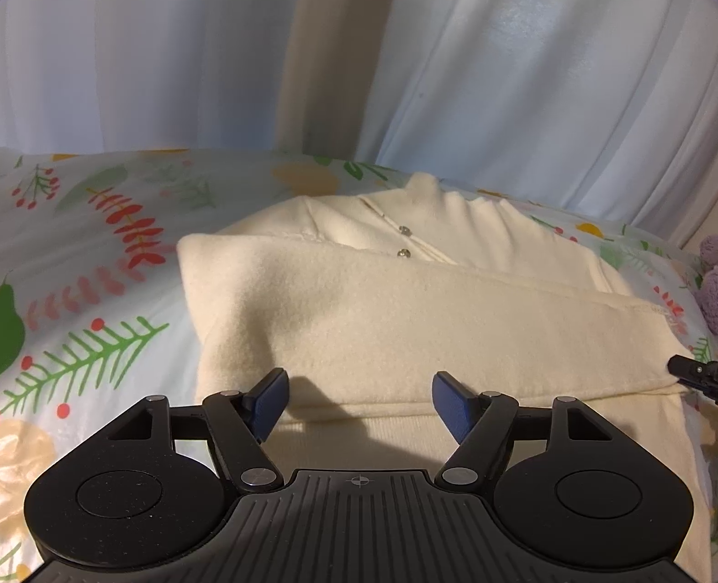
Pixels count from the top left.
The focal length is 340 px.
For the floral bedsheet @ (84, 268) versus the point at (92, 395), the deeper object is the floral bedsheet @ (84, 268).
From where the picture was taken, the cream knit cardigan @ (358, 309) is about 0.20 m away.
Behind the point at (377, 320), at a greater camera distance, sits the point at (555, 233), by 0.16 m.
